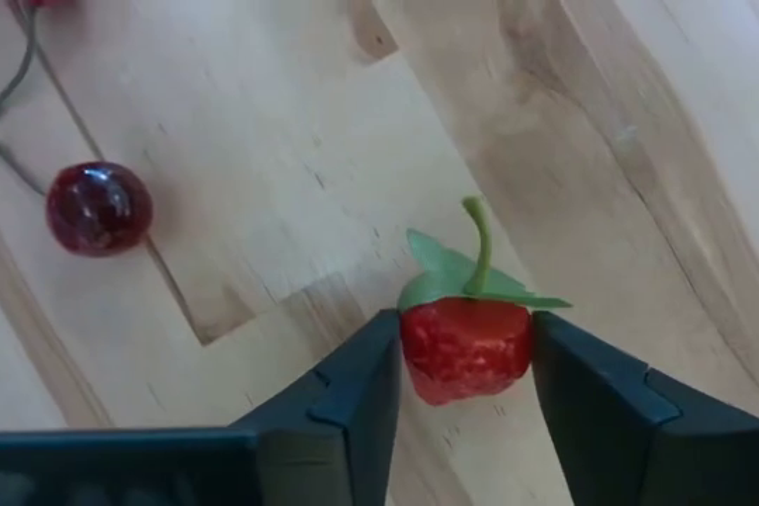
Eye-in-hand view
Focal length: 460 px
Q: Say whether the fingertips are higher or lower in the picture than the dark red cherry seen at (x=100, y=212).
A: Lower
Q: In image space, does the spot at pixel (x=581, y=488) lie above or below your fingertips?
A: Below
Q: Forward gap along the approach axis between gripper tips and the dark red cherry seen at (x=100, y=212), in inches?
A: About 0.3 inches
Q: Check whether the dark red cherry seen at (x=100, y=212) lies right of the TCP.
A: Nope
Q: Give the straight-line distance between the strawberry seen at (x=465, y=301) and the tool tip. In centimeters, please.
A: About 1.0 centimeters
